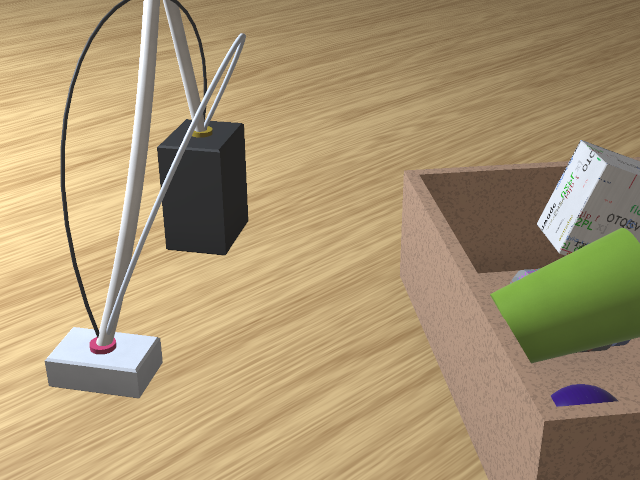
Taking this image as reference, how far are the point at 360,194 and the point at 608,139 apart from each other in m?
0.413

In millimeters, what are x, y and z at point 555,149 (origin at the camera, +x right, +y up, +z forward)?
(332, 128, 1283)

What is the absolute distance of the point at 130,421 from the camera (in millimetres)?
746

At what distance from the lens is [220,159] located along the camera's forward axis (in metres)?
0.950

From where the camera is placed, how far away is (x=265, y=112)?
1431mm

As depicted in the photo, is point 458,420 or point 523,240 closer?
point 458,420

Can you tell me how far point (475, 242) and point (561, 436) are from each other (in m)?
0.398

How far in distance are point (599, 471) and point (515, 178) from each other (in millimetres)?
395

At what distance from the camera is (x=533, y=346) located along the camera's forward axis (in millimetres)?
658

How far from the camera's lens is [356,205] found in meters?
1.119

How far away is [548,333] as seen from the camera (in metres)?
0.653

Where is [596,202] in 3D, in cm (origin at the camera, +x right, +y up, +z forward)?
(23.3, 3.2, 76.6)

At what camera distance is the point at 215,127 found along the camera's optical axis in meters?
1.008

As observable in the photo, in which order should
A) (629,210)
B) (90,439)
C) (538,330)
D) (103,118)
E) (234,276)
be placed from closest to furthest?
(538,330)
(90,439)
(629,210)
(234,276)
(103,118)

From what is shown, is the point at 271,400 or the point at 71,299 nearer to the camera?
the point at 271,400

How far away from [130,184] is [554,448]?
1.304ft

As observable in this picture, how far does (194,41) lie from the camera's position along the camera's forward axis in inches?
71.55
